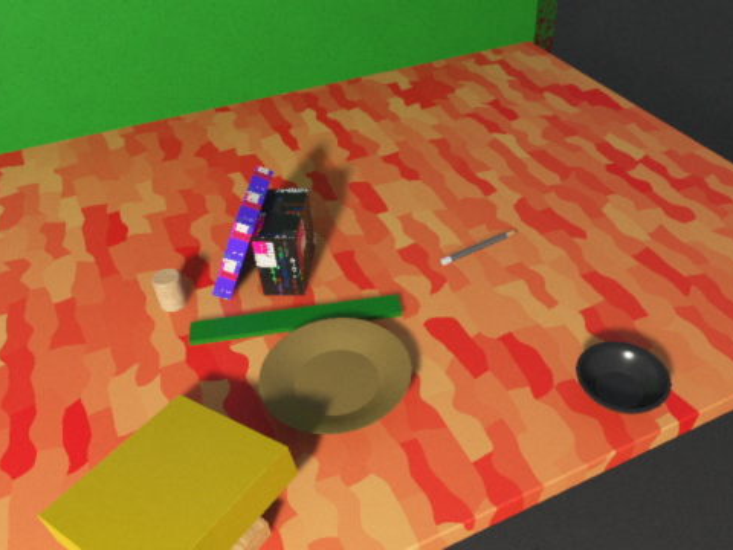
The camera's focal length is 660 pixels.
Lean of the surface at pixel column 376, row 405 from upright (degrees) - 64°
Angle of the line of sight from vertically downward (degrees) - 50°
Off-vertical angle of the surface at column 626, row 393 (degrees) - 90°
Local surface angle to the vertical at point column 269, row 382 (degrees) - 63°
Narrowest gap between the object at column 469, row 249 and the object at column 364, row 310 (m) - 0.088 metres
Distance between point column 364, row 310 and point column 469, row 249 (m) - 0.182 metres
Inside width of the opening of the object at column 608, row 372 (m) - 0.090 metres
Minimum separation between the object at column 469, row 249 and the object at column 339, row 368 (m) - 0.156 metres
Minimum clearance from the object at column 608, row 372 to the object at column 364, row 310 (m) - 0.219 metres
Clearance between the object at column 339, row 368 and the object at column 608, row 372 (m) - 0.178 metres
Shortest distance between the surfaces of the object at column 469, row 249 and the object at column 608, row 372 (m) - 0.232 metres
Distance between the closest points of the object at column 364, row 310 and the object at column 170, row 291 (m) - 0.036 metres
